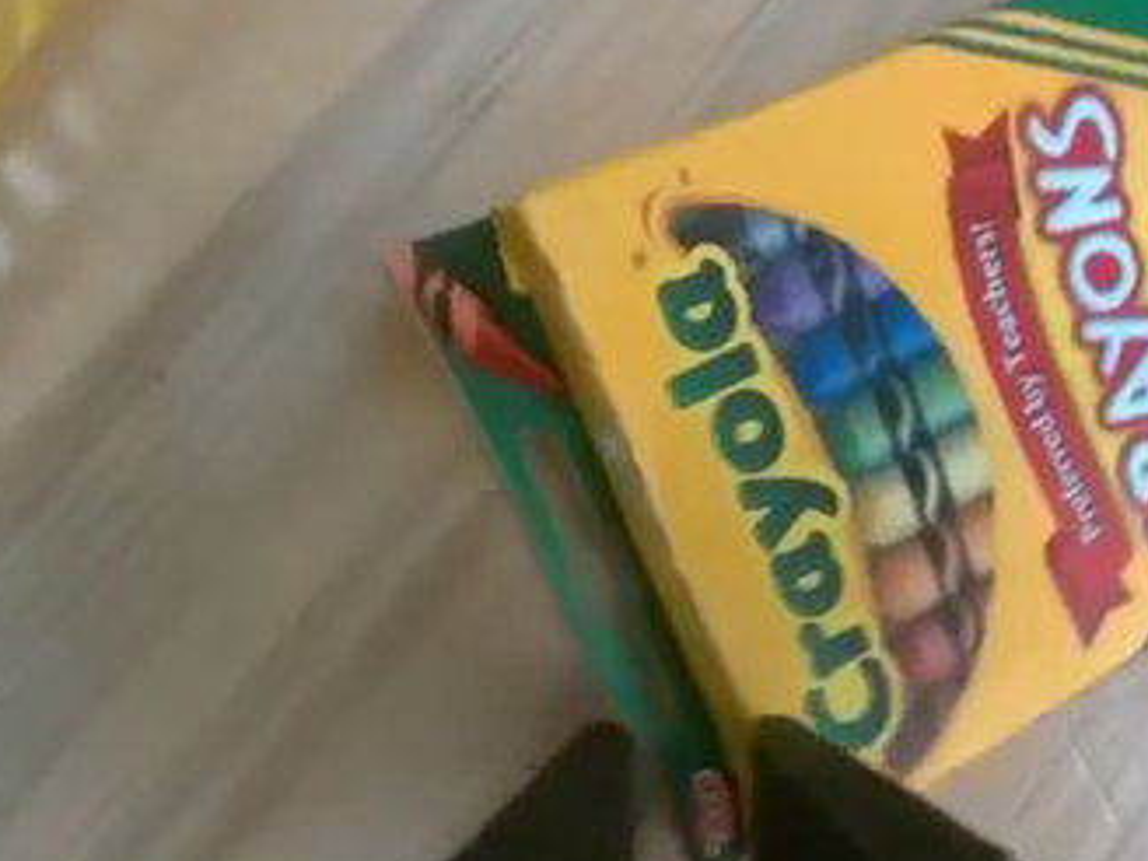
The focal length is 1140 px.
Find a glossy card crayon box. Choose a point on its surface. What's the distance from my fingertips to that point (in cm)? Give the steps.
Where the fingertips would meet: at (704, 769), depth: about 11.0 cm
Glossy card crayon box: at (960, 316), depth: about 10.9 cm
Forward = object depth - fingertip depth = 10.9 - 11.0 = -0.1 cm
Right of the fingertips: about 2.5 cm
Down from the fingertips: about -4.4 cm
Straight-line distance = sqrt(forward^2 + right^2 + down^2) = sqrt((-0.1)^2 + 2.5^2 + (-4.4)^2) = 5.1 cm
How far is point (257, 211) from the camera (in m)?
0.100
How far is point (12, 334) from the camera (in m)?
0.094
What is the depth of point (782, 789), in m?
0.091
